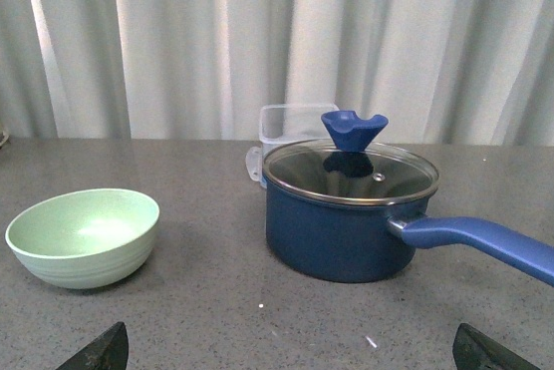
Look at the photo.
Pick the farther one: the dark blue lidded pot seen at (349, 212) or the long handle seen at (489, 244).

the dark blue lidded pot

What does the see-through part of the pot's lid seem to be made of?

Glass

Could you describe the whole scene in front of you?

A pale green bowl sits on the left of a speckled grey-brown surface, and a dark blue pot with a lid and a long handle stands to the right. A clear container is partly hidden behind the pot. White curtains hang in the background, and dark gripper tips show at the bottom corners.

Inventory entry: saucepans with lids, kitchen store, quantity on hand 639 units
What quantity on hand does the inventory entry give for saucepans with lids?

The entry gives 639 units on hand.

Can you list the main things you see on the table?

A bowl, a lidded pot and a clear container.

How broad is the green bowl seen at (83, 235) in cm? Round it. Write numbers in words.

twelve centimetres

